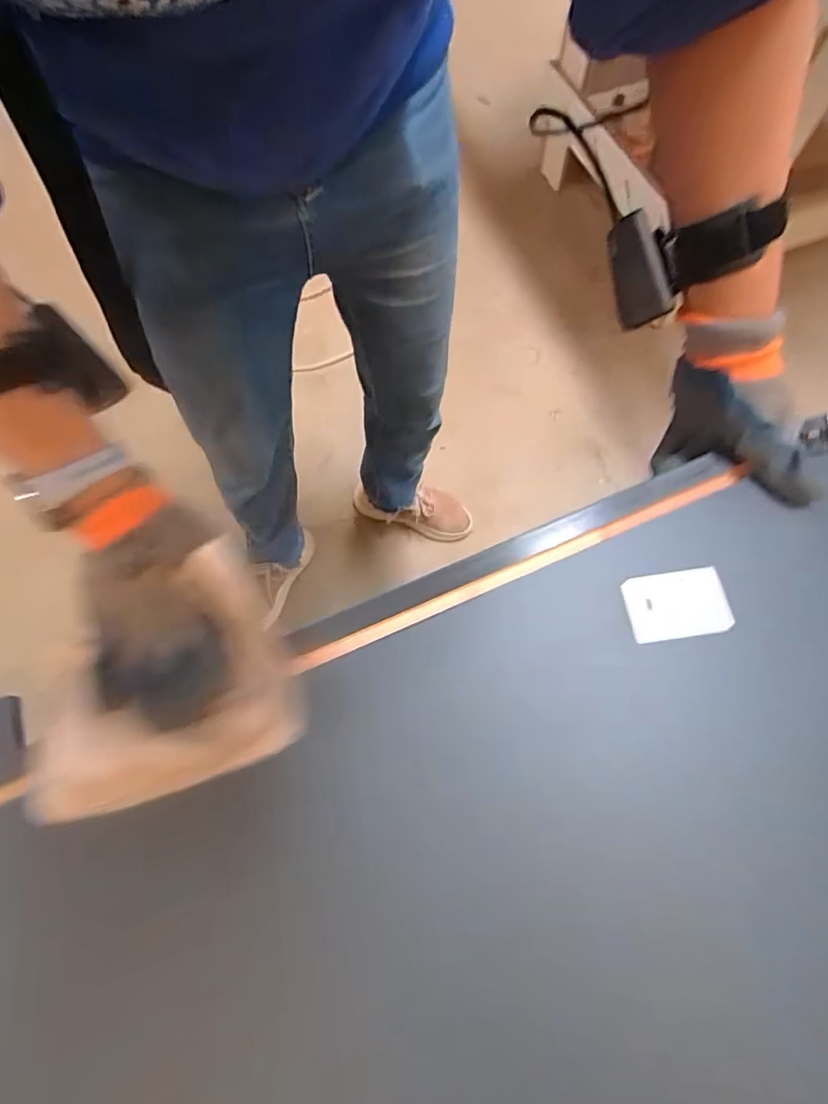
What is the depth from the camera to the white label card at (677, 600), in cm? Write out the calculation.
Opposite edges: (627, 614), (727, 599)
Actual span across the view ≈ 6.7 cm
Span in pixels = √((727 − 627)² + (614 − 599)²) = 101 px
Focal length ≈ 500 px
Distance from the camera = focal length × actual span / span in pixels = 500 × 6.7 / 101 = 33.2 cm
